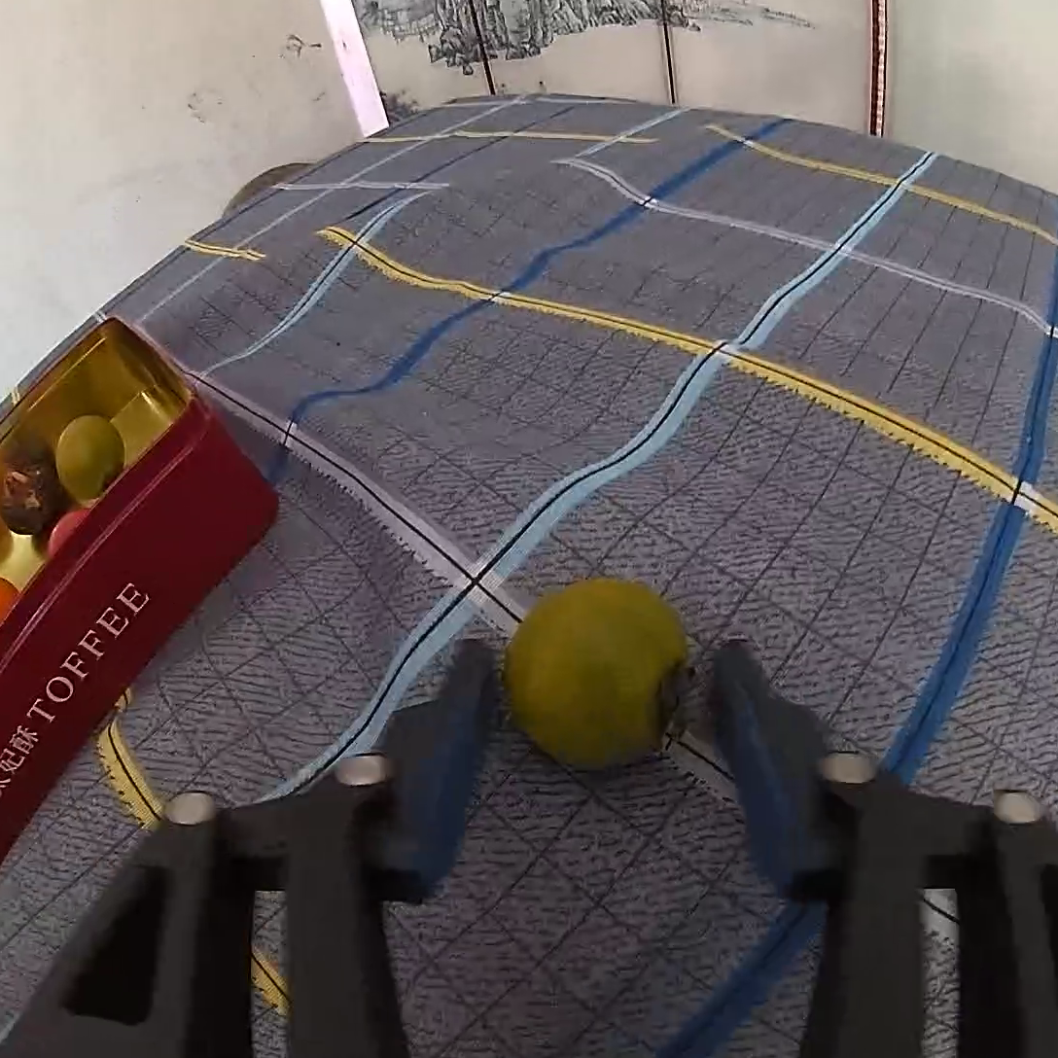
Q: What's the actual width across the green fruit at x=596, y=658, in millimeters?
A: 32 millimeters
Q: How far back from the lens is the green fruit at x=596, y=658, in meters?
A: 0.101 meters
